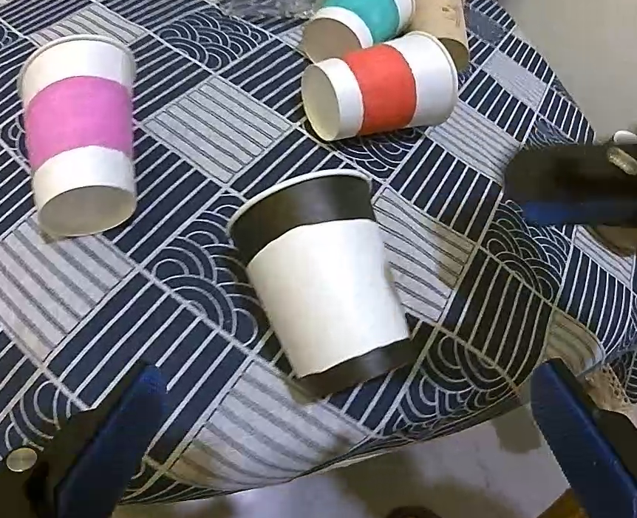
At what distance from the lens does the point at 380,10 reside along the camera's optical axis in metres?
0.319

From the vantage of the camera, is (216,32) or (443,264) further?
(216,32)

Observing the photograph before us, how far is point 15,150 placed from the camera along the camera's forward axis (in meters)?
0.236

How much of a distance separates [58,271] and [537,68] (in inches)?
20.88

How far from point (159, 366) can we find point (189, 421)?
1.18 inches

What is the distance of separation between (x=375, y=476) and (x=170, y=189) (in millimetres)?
524

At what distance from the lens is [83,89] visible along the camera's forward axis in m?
0.197

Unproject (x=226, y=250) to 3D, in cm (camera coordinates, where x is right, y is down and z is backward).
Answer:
(-5.1, -0.4, -24.8)

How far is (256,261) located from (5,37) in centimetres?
30.0

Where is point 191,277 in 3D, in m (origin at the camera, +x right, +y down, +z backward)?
(-0.067, 0.010, -0.234)

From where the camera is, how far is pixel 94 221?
0.218 metres

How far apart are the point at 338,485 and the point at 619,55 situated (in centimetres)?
86.4

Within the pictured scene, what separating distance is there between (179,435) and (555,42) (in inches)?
37.81

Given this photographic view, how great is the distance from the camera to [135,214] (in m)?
0.244

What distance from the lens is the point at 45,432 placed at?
0.570 ft

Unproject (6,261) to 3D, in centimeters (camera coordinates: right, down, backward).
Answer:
(-16.9, 0.4, -20.5)

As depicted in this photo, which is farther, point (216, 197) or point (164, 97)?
point (164, 97)

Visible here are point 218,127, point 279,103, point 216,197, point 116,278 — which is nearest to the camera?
point 116,278

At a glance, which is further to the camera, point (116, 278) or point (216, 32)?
point (216, 32)

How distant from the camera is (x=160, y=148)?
26.9 cm

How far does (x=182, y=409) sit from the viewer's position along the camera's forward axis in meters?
0.200

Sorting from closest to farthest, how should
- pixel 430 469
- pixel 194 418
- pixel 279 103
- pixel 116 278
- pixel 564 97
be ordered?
pixel 194 418, pixel 116 278, pixel 279 103, pixel 564 97, pixel 430 469

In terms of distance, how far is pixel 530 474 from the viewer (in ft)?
2.182
